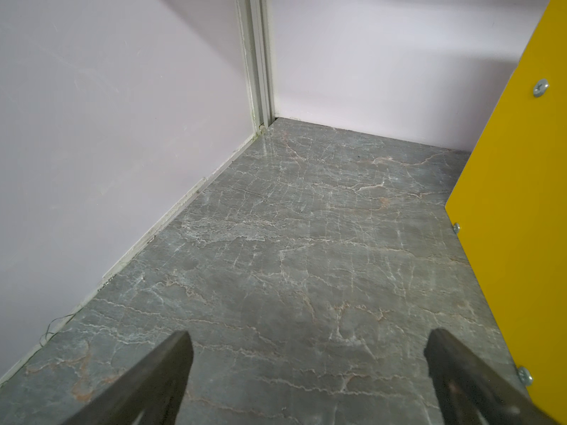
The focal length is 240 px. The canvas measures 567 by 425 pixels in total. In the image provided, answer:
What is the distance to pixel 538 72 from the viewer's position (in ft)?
0.489

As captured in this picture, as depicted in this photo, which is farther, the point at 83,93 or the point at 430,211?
the point at 430,211

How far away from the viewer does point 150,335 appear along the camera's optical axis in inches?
7.96

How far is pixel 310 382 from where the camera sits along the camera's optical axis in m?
0.168

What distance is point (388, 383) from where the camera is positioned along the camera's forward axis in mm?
162

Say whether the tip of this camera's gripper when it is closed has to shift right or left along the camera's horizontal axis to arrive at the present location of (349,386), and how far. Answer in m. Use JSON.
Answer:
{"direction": "right", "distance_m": 0.038}

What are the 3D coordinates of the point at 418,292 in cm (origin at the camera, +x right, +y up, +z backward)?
(12.0, -6.6, -20.3)

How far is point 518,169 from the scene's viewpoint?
0.536 feet

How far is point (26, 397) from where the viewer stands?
182 mm

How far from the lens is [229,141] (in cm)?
40.9

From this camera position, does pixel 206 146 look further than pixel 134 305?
Yes

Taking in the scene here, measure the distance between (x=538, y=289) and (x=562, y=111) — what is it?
10.6 centimetres

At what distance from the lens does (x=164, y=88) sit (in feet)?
0.979

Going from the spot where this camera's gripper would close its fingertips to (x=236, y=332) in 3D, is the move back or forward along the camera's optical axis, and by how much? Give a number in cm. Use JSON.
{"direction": "forward", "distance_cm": 10.2}

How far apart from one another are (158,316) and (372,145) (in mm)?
351

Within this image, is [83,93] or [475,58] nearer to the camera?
[83,93]

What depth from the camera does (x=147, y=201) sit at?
1.014ft

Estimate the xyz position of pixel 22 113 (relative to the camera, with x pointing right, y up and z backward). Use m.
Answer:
(-0.202, 0.072, -0.206)

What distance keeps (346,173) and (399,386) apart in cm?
23.7

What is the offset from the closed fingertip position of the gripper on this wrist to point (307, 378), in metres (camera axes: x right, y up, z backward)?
(0.009, -0.060, -0.075)

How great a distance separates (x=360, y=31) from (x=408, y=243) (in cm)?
30.5

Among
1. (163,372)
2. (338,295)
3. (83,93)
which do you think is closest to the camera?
(163,372)

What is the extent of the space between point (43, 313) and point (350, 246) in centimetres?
28.7

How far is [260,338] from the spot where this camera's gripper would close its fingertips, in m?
0.109

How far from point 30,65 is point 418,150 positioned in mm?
435

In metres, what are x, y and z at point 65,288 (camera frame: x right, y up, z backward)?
(-0.206, -0.068, -0.249)

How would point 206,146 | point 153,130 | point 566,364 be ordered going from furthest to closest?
point 206,146
point 153,130
point 566,364
